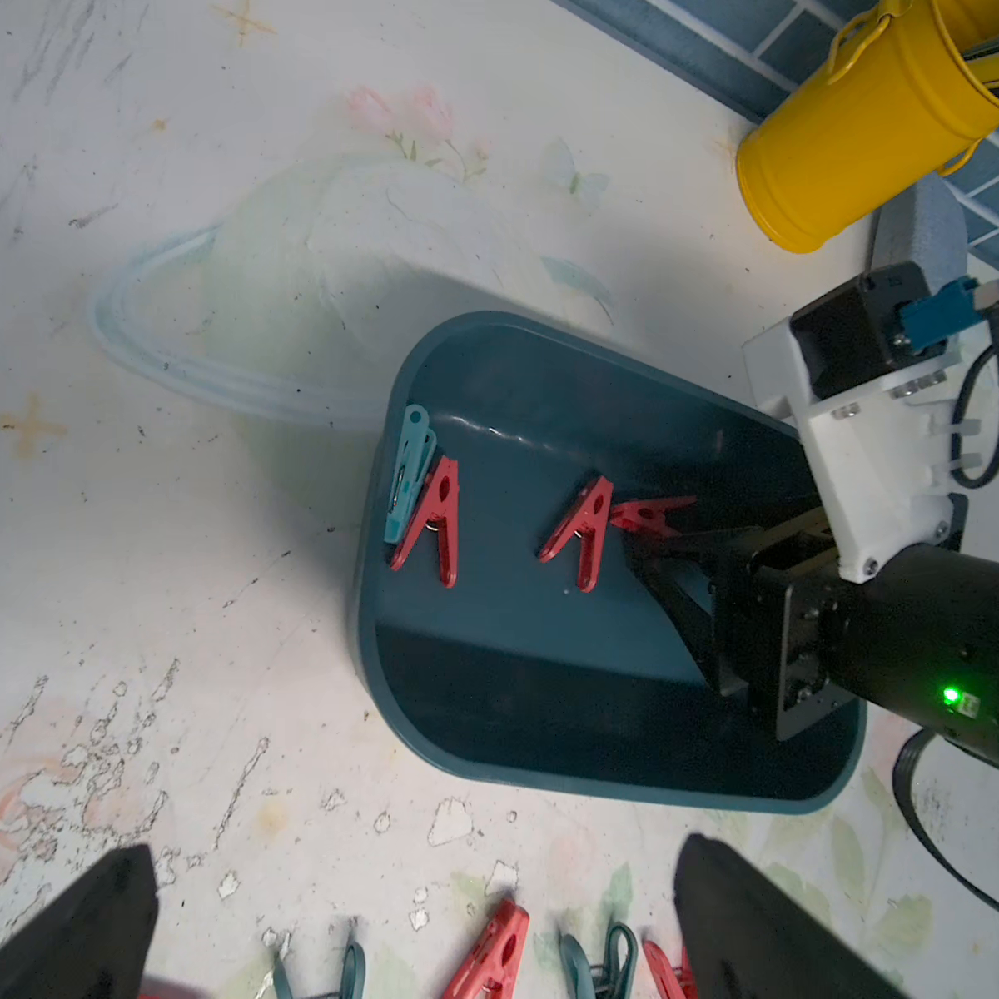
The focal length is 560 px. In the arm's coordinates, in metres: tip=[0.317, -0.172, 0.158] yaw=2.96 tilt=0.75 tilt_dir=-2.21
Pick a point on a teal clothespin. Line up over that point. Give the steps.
Teal clothespin: pixel (418, 442)
Where the gripper would land: (280, 728)
Error right in the image: about 0.051 m
Error up in the image: about 0.112 m
Image right, in the arm's axes = (cos(yaw), sin(yaw)) = (cos(2.96), sin(2.96)) = (-0.984, 0.181)
Image up, in the arm's axes = (-sin(yaw), cos(yaw)) = (-0.181, -0.984)
Move = error right * image right + error up * image up = 0.051 * (-0.984, 0.181) + 0.112 * (-0.181, -0.984) = (-0.070, -0.101) m
New position = tip + move = (0.317, -0.172) + (-0.070, -0.101) = (0.247, -0.273) m
Length of the move = sqrt((-0.070)^2 + (-0.101)^2) = 0.123 m
Lined up to begin with (within 0.02 m)? 0.123 >= 0.02, so no
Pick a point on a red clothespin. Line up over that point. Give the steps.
Red clothespin: pixel (440, 497)
Where the gripper would land: (280, 728)
Error right in the image: about 0.067 m
Error up in the image: about 0.094 m
Image right, in the arm's axes = (cos(yaw), sin(yaw)) = (cos(2.96), sin(2.96)) = (-0.984, 0.181)
Image up, in the arm's axes = (-sin(yaw), cos(yaw)) = (-0.181, -0.984)
Move = error right * image right + error up * image up = 0.067 * (-0.984, 0.181) + 0.094 * (-0.181, -0.984) = (-0.083, -0.080) m
New position = tip + move = (0.317, -0.172) + (-0.083, -0.080) = (0.234, -0.252) m
Length of the move = sqrt((-0.083)^2 + (-0.080)^2) = 0.115 m
Lined up to begin with (within 0.02 m)? 0.115 >= 0.02, so no
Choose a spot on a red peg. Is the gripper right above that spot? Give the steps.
Red peg: pixel (584, 525)
Where the gripper would land: (280, 728)
Error right in the image: about 0.146 m
Error up in the image: about 0.086 m
Image right, in the arm's axes = (cos(yaw), sin(yaw)) = (cos(2.96), sin(2.96)) = (-0.984, 0.181)
Image up, in the arm's axes = (-sin(yaw), cos(yaw)) = (-0.181, -0.984)
Move = error right * image right + error up * image up = 0.146 * (-0.984, 0.181) + 0.086 * (-0.181, -0.984) = (-0.159, -0.058) m
New position = tip + move = (0.317, -0.172) + (-0.159, -0.058) = (0.158, -0.230) m
Length of the move = sqrt((-0.159)^2 + (-0.058)^2) = 0.169 m
Lined up (within 0.02 m)? 0.169 >= 0.02, so no
